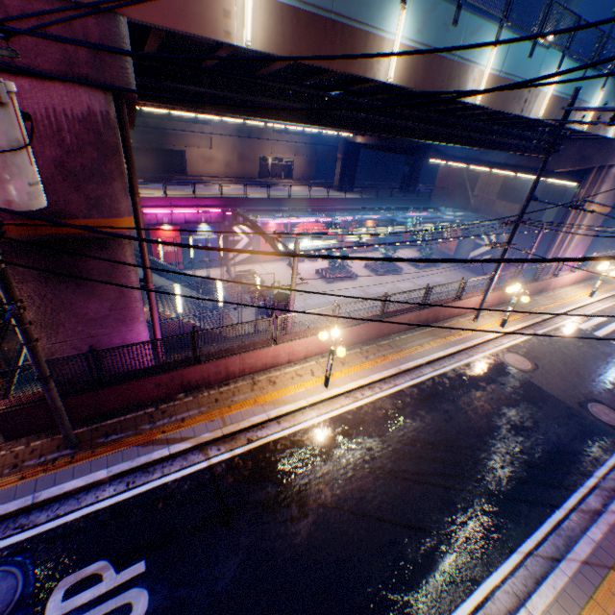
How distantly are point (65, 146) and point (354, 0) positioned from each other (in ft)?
28.8

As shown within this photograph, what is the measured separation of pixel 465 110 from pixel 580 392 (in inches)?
543

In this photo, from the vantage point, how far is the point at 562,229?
917 inches

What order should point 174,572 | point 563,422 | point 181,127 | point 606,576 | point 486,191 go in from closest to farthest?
point 174,572 < point 606,576 < point 563,422 < point 486,191 < point 181,127

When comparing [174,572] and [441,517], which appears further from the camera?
[441,517]

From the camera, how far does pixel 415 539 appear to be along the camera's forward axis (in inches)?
277

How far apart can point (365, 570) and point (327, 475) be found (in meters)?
2.12

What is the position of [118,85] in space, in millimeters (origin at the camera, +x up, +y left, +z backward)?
(4875, 4138, -6738)

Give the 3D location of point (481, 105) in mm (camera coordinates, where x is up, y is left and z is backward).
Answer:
(8649, -7458, -13148)

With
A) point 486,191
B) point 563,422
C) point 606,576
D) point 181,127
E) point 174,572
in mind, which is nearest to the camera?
point 174,572

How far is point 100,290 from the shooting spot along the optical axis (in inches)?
340

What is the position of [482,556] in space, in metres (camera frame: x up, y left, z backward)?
(-5.58, -3.93, -6.89)

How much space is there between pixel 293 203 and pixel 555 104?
23.1 m

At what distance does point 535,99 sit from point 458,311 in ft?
34.9

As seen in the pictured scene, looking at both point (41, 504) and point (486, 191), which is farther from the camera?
point (486, 191)

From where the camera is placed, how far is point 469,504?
789 cm

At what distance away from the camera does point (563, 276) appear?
2086 cm

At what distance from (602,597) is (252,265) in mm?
32434

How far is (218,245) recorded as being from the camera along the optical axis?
3178cm

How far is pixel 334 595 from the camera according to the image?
6031 mm

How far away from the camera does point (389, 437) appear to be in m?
9.39

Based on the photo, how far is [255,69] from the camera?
11031 mm

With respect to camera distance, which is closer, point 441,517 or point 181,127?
point 441,517
